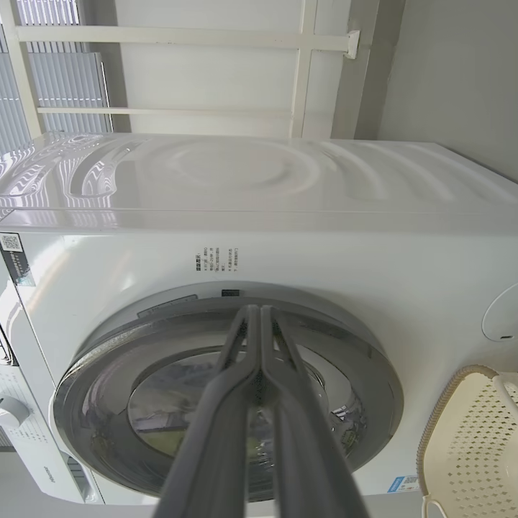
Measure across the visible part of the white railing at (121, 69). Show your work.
Actual size ~ 74.6 cm
Edge pixels: (13, 69), (309, 69)
Size in the image = 309 - 13 = 296 px
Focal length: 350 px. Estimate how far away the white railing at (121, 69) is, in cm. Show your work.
Distance from the camera = focal length * actual size / size in the image = 350 * 74.6 / 296 = 88.2 cm
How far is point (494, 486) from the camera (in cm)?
50.3
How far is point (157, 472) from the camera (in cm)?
51.9
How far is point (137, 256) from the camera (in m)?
0.350
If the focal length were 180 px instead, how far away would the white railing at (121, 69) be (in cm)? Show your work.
Distance from the camera = focal length * actual size / size in the image = 180 * 74.6 / 296 = 45.4 cm
